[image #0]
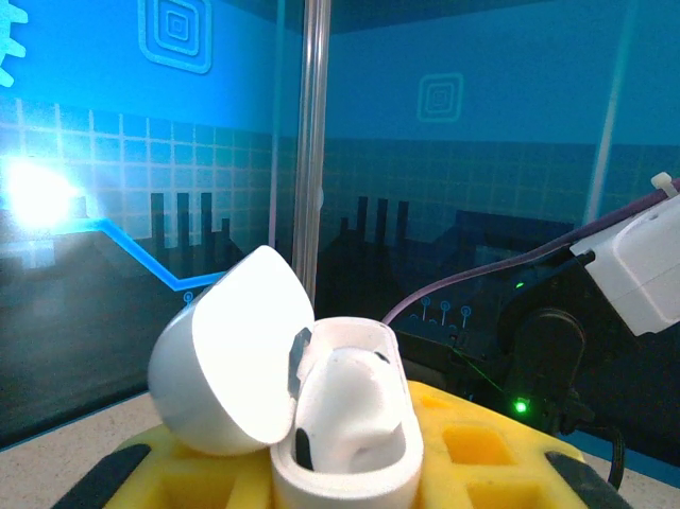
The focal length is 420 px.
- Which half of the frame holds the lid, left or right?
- left
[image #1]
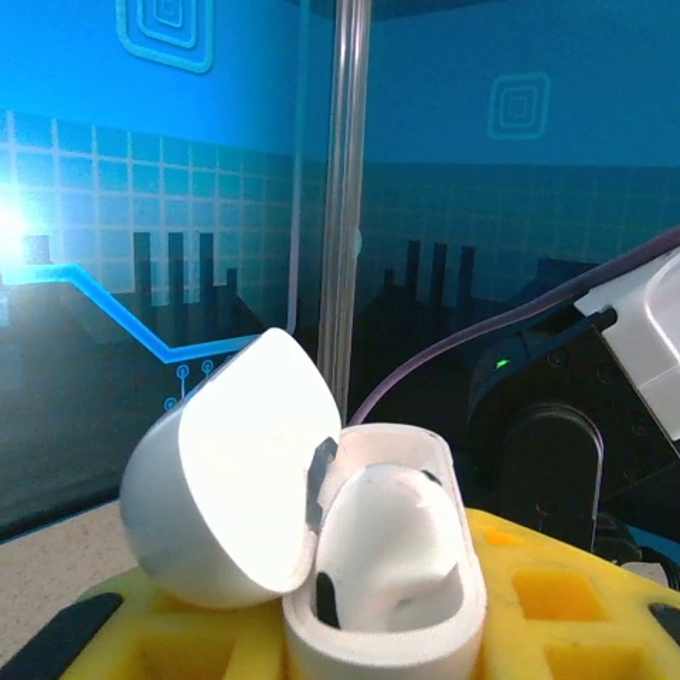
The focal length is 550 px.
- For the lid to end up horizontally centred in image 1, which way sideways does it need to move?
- right
